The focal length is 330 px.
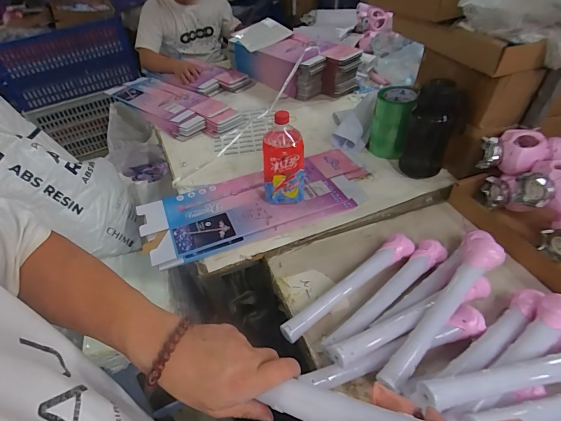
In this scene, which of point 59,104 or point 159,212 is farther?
point 59,104

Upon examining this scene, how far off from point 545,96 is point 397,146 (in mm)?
300

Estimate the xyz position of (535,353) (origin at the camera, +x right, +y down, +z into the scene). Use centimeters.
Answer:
(34.4, 19.6, 48.7)

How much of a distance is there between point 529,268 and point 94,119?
269.0cm

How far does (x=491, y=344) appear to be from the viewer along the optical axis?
1.706ft

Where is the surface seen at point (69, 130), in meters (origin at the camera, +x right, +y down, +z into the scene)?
(-1.631, -0.620, 2.355)

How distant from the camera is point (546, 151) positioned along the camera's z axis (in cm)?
72.2

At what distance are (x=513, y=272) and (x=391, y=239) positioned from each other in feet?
0.749

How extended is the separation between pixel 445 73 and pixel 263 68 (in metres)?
0.763

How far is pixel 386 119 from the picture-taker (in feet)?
2.965

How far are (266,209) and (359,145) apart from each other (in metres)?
0.388

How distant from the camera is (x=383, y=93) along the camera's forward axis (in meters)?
0.905

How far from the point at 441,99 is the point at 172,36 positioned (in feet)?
4.718

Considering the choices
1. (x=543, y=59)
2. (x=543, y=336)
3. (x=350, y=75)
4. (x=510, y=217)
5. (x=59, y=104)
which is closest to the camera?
(x=543, y=336)

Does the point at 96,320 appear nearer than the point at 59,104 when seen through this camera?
Yes

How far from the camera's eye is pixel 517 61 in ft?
2.206

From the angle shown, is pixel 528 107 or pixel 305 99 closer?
pixel 528 107

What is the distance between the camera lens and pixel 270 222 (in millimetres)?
751

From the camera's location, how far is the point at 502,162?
2.428 ft

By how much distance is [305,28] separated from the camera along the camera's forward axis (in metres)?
1.644

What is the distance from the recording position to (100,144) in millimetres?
2520

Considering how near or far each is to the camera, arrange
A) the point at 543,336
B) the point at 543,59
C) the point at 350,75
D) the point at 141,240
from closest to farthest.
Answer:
1. the point at 543,336
2. the point at 543,59
3. the point at 141,240
4. the point at 350,75

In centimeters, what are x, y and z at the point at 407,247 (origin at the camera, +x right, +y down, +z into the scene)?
(24.2, 7.1, 66.5)
